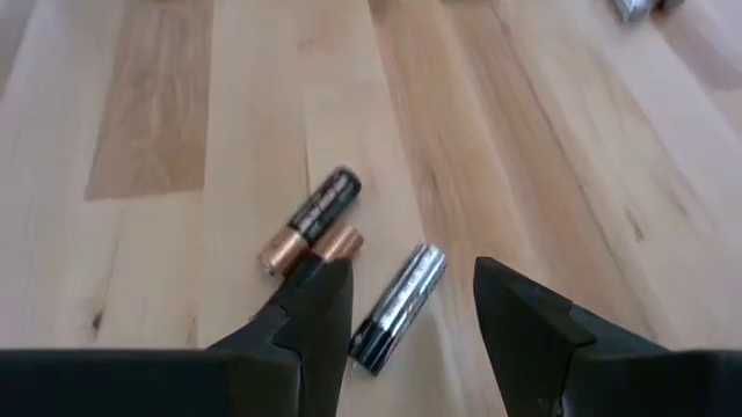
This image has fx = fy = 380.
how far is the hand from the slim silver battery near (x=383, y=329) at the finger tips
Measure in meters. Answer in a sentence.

The slim silver battery near (x=383, y=329) lies roughly 0.026m from the fingertips.

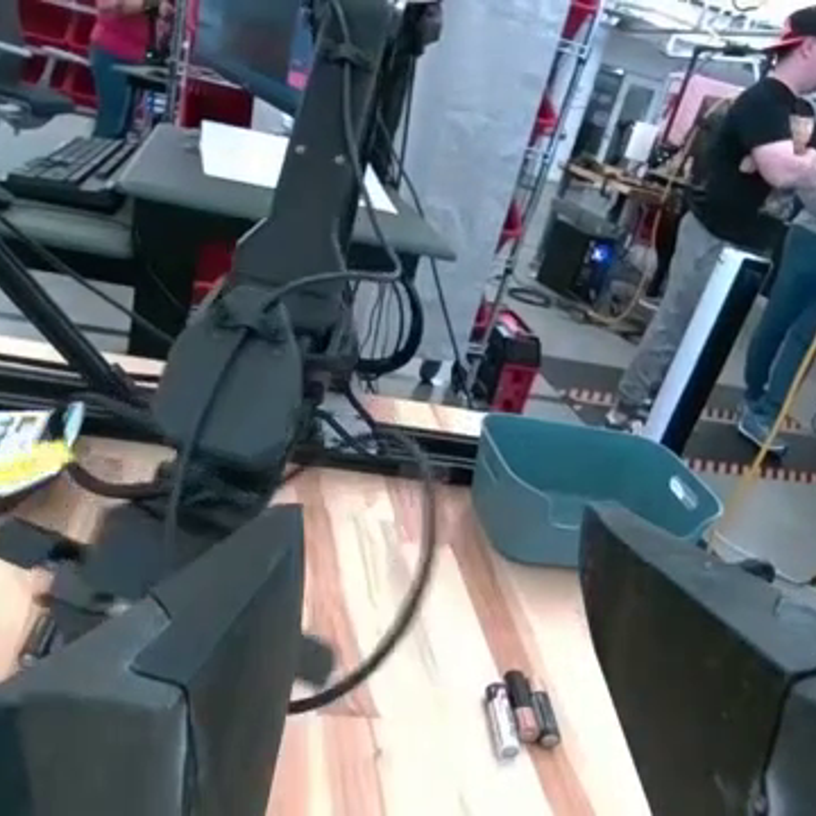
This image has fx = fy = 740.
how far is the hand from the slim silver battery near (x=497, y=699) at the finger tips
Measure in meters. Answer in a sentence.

The slim silver battery near (x=497, y=699) lies roughly 0.401m from the fingertips.

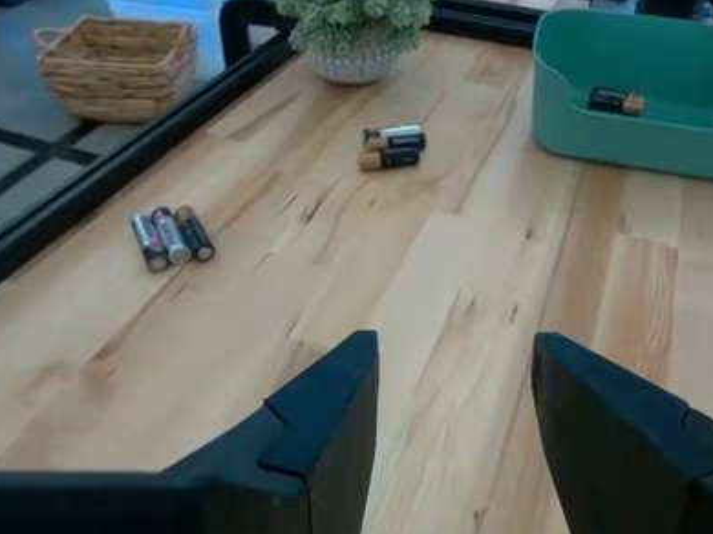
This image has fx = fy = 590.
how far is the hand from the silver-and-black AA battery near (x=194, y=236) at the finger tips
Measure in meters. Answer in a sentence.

The silver-and-black AA battery near (x=194, y=236) lies roughly 0.326m from the fingertips.

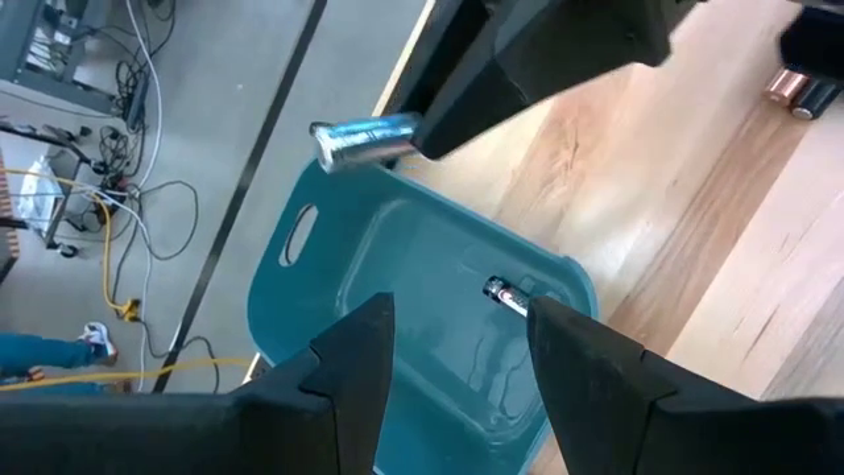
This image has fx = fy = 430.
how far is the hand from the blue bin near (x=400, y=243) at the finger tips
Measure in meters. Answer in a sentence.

The blue bin near (x=400, y=243) lies roughly 0.222m from the fingertips.

